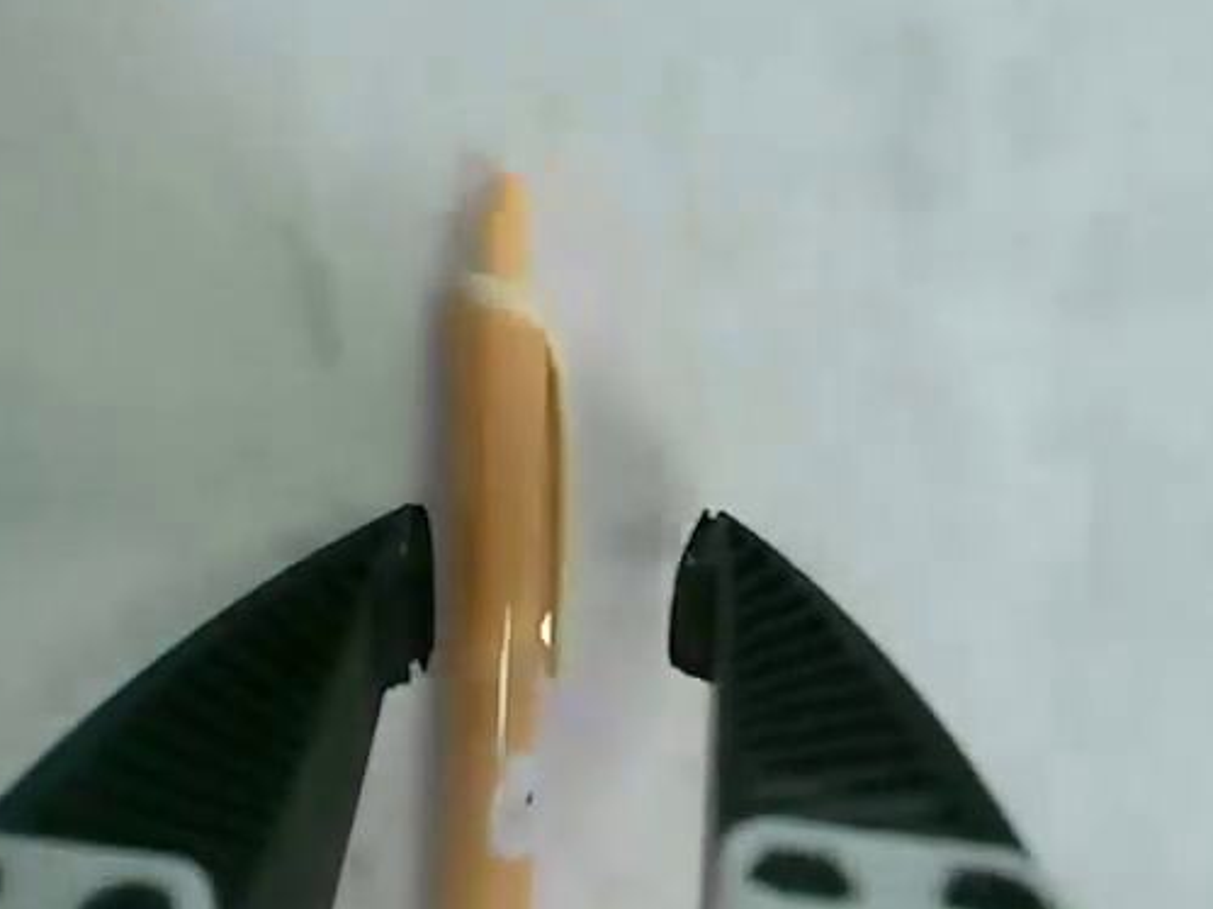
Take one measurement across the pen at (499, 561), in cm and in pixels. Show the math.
Physical size ≈ 1.6 cm
Opposite edges: (439, 560), (565, 563)
Size in the image = √((565 − 439)² + (563 − 560)²) = 126 px
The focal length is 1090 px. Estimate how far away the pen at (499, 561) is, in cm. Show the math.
Depth = focal length × physical size / size in the image = 1090 × 1.6 / 126 = 13.8 cm
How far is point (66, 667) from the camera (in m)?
0.143
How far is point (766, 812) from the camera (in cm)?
8.6
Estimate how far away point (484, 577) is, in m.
0.136
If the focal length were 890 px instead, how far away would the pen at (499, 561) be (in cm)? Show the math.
Depth = focal length × physical size / size in the image = 890 × 1.6 / 126 = 11.3 cm
